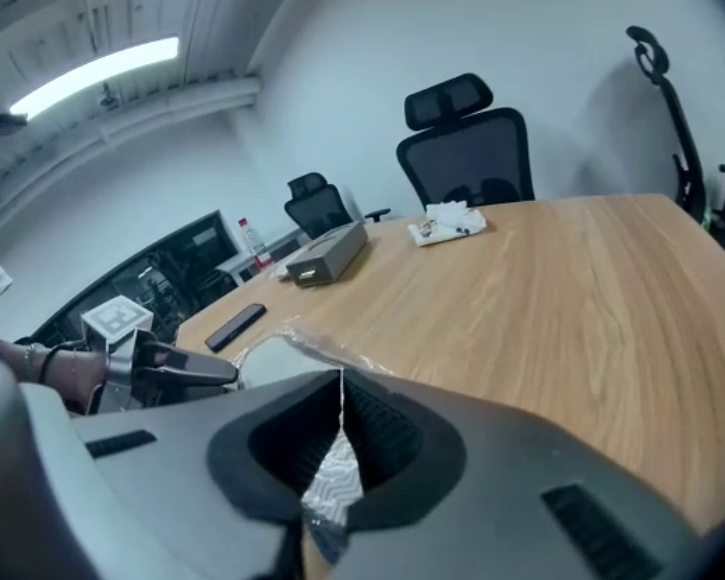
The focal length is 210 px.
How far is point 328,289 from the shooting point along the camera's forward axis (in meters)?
0.436

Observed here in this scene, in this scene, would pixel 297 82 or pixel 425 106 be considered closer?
pixel 425 106

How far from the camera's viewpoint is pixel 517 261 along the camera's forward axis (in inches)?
10.77

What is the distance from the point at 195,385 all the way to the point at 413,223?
621 millimetres

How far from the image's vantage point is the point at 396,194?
5.014 feet

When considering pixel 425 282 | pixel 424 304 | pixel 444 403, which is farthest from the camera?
pixel 425 282

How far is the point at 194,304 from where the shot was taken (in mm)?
1668

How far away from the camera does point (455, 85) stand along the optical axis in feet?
1.940

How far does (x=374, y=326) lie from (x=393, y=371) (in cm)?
8.2

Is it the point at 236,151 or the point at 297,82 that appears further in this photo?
the point at 236,151

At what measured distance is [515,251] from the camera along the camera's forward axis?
29.5cm

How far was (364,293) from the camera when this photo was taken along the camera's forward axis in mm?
366

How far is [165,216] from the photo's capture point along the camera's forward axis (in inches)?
69.10

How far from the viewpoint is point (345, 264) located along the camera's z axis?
0.489 metres

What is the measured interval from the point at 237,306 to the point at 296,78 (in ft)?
7.031

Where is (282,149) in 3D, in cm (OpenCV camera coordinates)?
(-88.0, -157.4, 196.7)

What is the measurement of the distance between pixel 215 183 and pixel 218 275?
1248 mm

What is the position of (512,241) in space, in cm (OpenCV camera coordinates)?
(25.7, -7.7, 32.0)

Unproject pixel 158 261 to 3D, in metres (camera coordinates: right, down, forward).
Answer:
(-1.928, -0.233, 1.467)

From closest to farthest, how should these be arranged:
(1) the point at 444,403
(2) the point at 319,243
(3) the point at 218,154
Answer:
(1) the point at 444,403, (2) the point at 319,243, (3) the point at 218,154

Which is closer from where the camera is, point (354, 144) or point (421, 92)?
point (421, 92)

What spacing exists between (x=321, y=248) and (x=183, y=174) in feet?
8.885

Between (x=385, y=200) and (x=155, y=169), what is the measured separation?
104.84 inches
